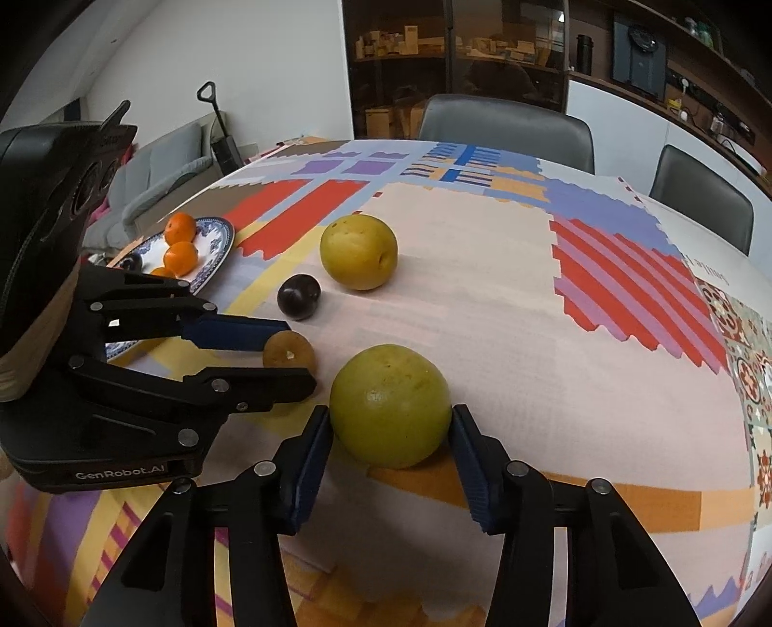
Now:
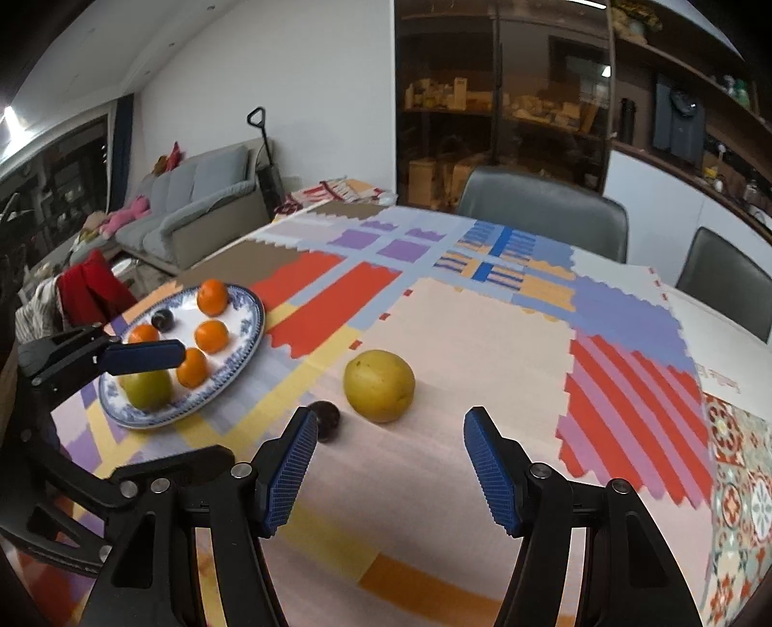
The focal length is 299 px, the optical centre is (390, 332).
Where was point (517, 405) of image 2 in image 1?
[509, 268]
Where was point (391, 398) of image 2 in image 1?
[373, 252]
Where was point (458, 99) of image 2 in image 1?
[410, 44]
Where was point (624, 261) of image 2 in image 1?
[592, 172]
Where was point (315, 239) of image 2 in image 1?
[278, 173]
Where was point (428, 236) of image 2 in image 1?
[391, 156]
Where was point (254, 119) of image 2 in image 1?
[204, 94]
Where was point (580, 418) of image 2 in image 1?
[576, 280]
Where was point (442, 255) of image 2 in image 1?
[408, 167]
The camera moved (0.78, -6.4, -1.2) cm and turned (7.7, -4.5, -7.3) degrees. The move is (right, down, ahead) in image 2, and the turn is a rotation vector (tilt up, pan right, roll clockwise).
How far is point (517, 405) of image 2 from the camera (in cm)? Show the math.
Same point in image 1: (509, 268)
Lens distortion: too large to triangulate
Estimated depth ≈ 21.2 cm
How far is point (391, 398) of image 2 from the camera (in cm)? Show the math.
Same point in image 1: (373, 252)
Lens distortion: small
Corrected for the turn = (373, 252) rotated by (-7.7, 4.5, 7.3) degrees = (404, 294)
Disparity in y = 294 − 398 = -104 px
Pixels from centre = 294 − 332 = -38 px
Depth = (focal length × move down − pixels from centre × move ahead) ÷ disparity = (299 × (-6.4) − (-38) × (-1.2)) ÷ (-104) = (-1913.6 − 45.6) ÷ (-104) = -1959.2 ÷ (-104) = 18.8 cm
